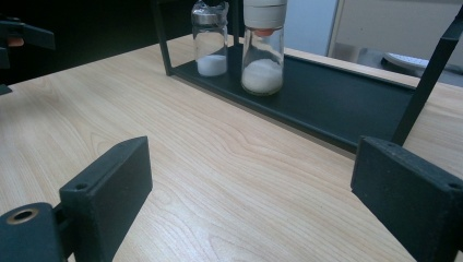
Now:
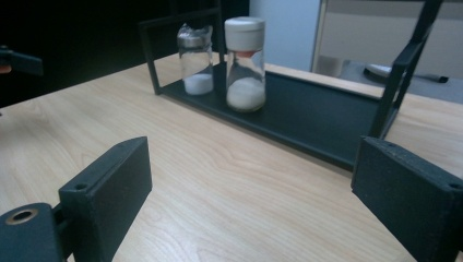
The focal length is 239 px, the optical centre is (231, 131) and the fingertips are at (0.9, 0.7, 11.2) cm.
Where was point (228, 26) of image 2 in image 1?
[247, 1]
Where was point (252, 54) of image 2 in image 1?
[272, 32]
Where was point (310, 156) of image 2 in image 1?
[330, 144]
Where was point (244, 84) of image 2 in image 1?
[260, 66]
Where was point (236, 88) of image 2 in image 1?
[252, 70]
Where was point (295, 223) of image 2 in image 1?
[313, 213]
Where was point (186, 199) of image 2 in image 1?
[197, 183]
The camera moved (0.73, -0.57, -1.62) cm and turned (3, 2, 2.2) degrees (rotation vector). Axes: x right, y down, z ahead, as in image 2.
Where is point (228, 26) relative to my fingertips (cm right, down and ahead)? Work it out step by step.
Match in image 1: (247, 1)
Lens distortion: small
With the camera's turn undone = (247, 1) rotated by (-3, -2, -2.2) degrees = (234, 17)
Shift in y = 17 - 26 = -9 px, too small to triangulate
Depth ~ 32.3 cm
Right of the camera = (x - centre x) * depth / focal length = (228 - 231) * 32.3 / 239 = -0.4 cm
Down from the camera = (y - centre y) * depth / focal length = (26 - 131) * 32.3 / 239 = -14.2 cm
From the fingertips = (right, down, depth) - fingertips = (-0.4, -14.2, 32.3) - (0.9, 0.7, 11.2) = (-1.3, -14.9, 21.1) cm
Between the fingers? no
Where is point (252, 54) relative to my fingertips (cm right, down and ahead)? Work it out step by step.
Match in image 1: (272, 32)
Lens distortion: small
With the camera's turn undone = (272, 32) rotated by (-3, -2, -2.2) degrees = (259, 46)
Shift in y = 46 - 54 = -8 px, too small to triangulate
Depth ~ 33.7 cm
Right of the camera = (x - centre x) * depth / focal length = (252 - 231) * 33.7 / 239 = 3.0 cm
Down from the camera = (y - centre y) * depth / focal length = (54 - 131) * 33.7 / 239 = -10.9 cm
From the fingertips = (right, down, depth) - fingertips = (3.0, -10.9, 33.7) - (0.9, 0.7, 11.2) = (2.1, -11.6, 22.5) cm
Between the fingers? no
